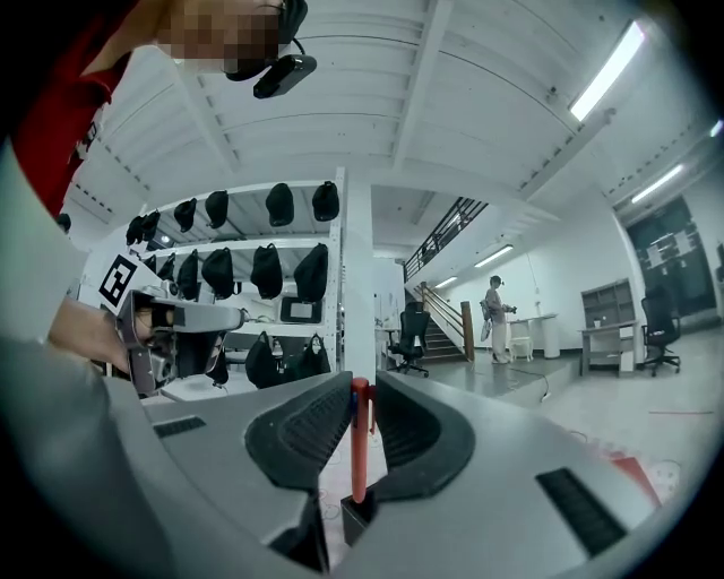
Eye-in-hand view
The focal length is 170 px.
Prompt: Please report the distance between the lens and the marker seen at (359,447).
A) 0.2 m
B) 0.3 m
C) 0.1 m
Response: C

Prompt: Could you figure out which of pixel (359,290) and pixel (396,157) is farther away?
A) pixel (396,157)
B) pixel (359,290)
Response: A

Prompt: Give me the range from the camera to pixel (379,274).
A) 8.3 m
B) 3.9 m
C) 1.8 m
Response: B

